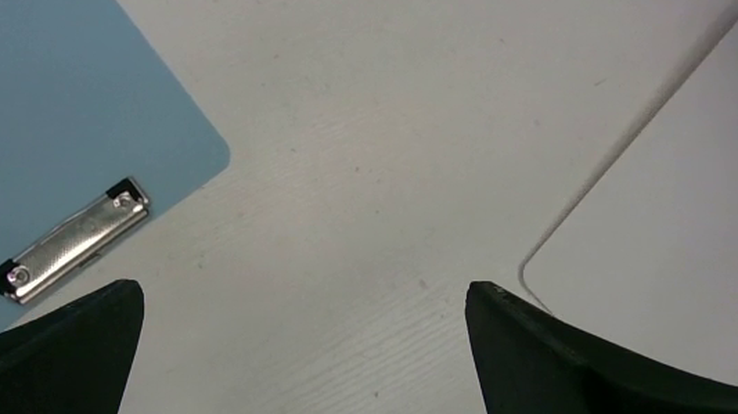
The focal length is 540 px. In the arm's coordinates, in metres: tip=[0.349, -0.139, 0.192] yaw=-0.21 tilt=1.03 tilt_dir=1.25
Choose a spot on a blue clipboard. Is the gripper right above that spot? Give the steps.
Blue clipboard: pixel (15, 101)
Spot straight below the gripper: (259, 299)
Gap right in the image ~ -0.149 m
Gap up in the image ~ 0.120 m
Image right, in the arm's axes = (cos(yaw), sin(yaw)) = (cos(-0.21), sin(-0.21)) = (0.978, -0.208)
Image up, in the arm's axes = (-sin(yaw), cos(yaw)) = (0.208, 0.978)
Move = gap right * image right + gap up * image up = -0.149 * (0.978, -0.208) + 0.120 * (0.208, 0.978) = (-0.121, 0.148) m
New position = tip + move = (0.349, -0.139) + (-0.121, 0.148) = (0.228, 0.009) m
Length of the move = sqrt((-0.121)**2 + 0.148**2) = 0.191 m
Lined up (within 0.02 m)? 0.191 >= 0.02, so no
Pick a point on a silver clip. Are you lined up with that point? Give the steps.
Silver clip: pixel (71, 247)
Spot straight below the gripper: (259, 299)
Gap right in the image ~ -0.113 m
Gap up in the image ~ 0.031 m
Image right, in the arm's axes = (cos(yaw), sin(yaw)) = (cos(-0.21), sin(-0.21)) = (0.978, -0.208)
Image up, in the arm's axes = (-sin(yaw), cos(yaw)) = (0.208, 0.978)
Move = gap right * image right + gap up * image up = -0.113 * (0.978, -0.208) + 0.031 * (0.208, 0.978) = (-0.104, 0.054) m
New position = tip + move = (0.349, -0.139) + (-0.104, 0.054) = (0.245, -0.085) m
Length of the move = sqrt((-0.104)**2 + 0.054**2) = 0.117 m
Lined up (within 0.02 m)? 0.117 >= 0.02, so no
